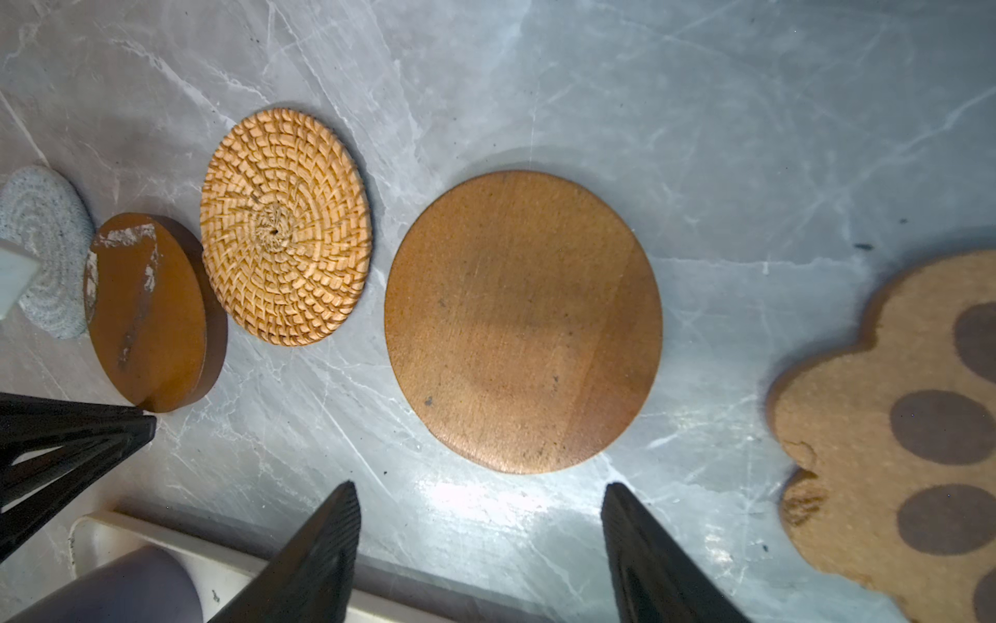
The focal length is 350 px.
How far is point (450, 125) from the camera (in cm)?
14.4
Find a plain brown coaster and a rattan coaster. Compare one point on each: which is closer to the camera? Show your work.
Plain brown coaster: at (523, 325), depth ≈ 13.4 cm
Rattan coaster: at (285, 219), depth ≈ 17.0 cm
Comparison: 13.4 < 17.0
Closer to the camera: plain brown coaster
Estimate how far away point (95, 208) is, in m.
0.223
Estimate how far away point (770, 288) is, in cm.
11.6
